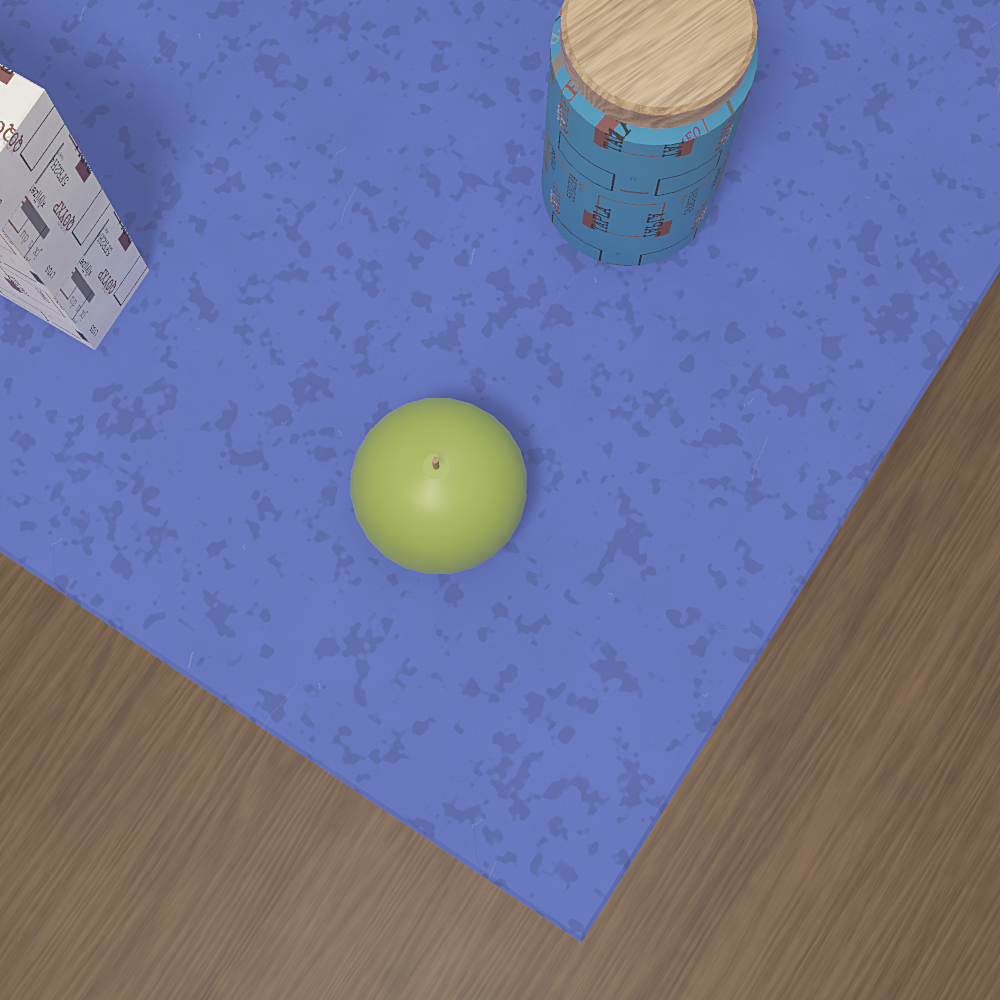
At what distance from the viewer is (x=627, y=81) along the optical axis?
1.891 feet

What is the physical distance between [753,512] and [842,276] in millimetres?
113

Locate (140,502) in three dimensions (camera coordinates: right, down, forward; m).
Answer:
(-0.151, 0.001, 0.695)

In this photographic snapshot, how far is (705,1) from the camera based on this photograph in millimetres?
583

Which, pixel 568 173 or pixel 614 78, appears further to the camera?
pixel 568 173

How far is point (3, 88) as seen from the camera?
549 millimetres

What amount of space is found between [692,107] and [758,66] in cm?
17.9

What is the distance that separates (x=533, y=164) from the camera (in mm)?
728

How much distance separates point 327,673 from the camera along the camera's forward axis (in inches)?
26.74

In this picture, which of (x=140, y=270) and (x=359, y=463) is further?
(x=140, y=270)

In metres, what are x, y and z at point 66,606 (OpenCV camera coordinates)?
(-0.416, 0.102, 1.586)

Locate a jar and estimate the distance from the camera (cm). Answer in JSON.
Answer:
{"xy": [642, 120], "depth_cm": 58.1}

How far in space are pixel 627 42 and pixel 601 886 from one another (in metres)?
0.325

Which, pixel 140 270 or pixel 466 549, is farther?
pixel 140 270

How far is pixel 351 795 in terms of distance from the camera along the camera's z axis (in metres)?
1.548

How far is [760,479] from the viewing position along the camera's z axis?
698mm

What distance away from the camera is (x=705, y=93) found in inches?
22.66

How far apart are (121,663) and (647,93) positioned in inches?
44.14
